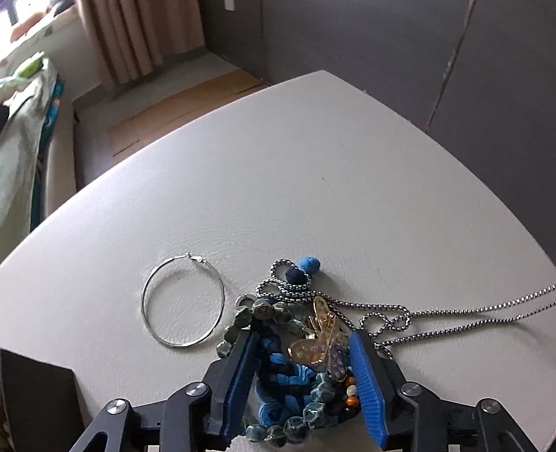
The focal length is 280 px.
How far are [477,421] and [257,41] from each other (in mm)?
1218

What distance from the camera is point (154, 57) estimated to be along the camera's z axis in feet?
3.86

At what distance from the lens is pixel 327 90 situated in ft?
0.77

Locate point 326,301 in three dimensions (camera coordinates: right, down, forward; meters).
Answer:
(0.024, 0.037, 0.132)

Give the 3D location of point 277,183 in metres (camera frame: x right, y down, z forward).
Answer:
(0.000, -0.027, 0.176)

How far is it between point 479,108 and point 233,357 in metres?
0.58

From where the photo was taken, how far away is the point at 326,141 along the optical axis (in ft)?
0.64

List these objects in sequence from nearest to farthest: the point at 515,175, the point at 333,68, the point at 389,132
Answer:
1. the point at 389,132
2. the point at 515,175
3. the point at 333,68

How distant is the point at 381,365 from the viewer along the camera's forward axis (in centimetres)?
8.1

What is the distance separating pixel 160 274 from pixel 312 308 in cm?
8.8

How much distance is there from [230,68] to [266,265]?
53.84 inches

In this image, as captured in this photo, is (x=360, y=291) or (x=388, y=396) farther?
(x=360, y=291)

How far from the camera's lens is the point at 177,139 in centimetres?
21.2

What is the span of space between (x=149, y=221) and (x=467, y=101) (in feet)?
1.87

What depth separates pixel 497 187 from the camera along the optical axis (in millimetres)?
439

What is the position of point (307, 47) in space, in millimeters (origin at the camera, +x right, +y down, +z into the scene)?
(77, -569, 739)

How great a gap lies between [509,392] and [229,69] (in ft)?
4.80

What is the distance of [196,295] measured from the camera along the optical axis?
14.0 centimetres

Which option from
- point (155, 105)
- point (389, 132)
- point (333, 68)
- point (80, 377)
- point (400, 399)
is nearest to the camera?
point (400, 399)

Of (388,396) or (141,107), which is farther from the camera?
(141,107)

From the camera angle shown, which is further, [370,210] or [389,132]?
[389,132]

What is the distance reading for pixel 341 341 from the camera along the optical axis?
11.4 cm

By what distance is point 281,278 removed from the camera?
14.1 cm
